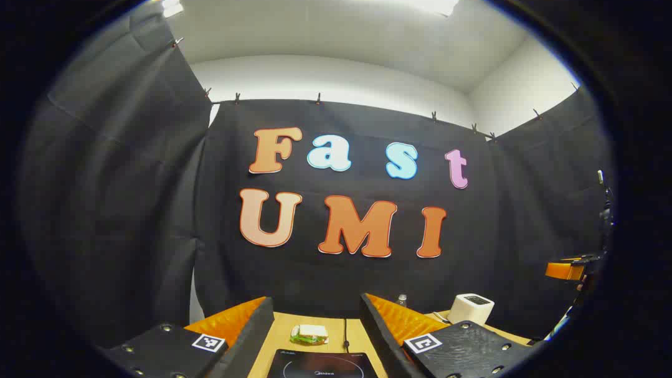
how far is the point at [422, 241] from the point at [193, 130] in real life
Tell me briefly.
It's about 144.6 centimeters.
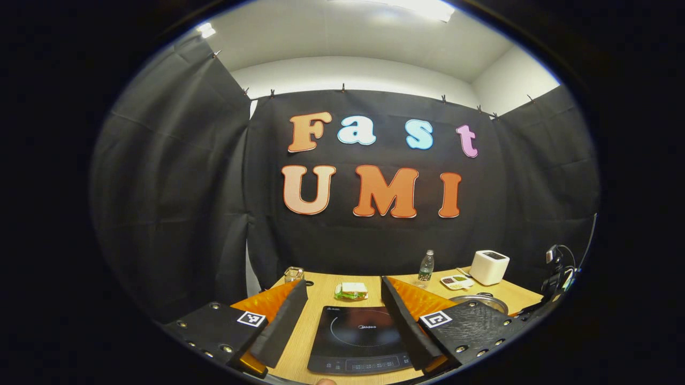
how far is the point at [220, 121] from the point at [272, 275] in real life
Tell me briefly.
It's about 113.3 centimeters.
